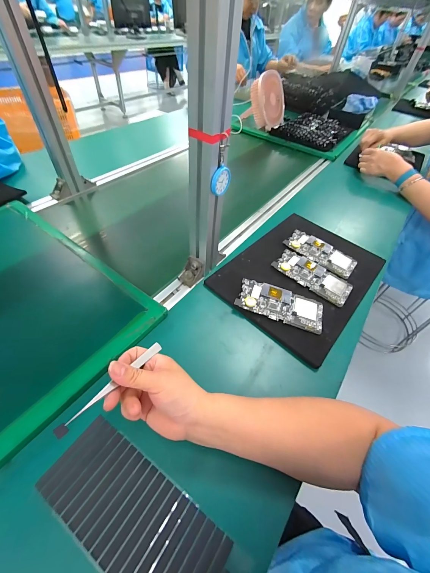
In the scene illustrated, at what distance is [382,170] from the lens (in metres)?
0.766

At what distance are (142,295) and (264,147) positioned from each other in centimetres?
84.9

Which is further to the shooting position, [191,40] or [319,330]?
[319,330]

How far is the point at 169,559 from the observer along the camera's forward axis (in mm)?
256

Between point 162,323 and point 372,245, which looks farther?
point 372,245

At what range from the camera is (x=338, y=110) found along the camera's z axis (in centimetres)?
114.0

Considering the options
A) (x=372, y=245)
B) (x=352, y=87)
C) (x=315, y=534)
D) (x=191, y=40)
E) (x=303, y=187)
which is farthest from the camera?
(x=352, y=87)

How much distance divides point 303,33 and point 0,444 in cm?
282.5

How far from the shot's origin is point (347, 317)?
457 mm

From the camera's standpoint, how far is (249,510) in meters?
0.280

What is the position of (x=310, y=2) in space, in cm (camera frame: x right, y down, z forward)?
(68.7, -203.7, 175.7)

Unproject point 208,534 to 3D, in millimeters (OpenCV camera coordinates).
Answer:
(-7, 273, 268)

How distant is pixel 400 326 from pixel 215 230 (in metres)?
1.348

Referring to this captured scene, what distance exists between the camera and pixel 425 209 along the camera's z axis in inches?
30.26

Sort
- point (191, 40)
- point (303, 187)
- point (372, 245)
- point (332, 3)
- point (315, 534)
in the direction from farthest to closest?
1. point (332, 3)
2. point (303, 187)
3. point (372, 245)
4. point (315, 534)
5. point (191, 40)

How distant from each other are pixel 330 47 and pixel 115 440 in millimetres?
2800

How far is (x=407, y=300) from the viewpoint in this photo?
1.274m

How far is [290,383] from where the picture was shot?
0.380 metres

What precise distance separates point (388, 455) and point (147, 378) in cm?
26.1

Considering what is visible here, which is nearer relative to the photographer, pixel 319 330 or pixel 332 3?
pixel 319 330

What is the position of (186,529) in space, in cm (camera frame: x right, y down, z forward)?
(-3.1, 26.9, 27.0)

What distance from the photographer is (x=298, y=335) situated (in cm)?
41.9

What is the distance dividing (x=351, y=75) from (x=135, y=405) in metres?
1.943
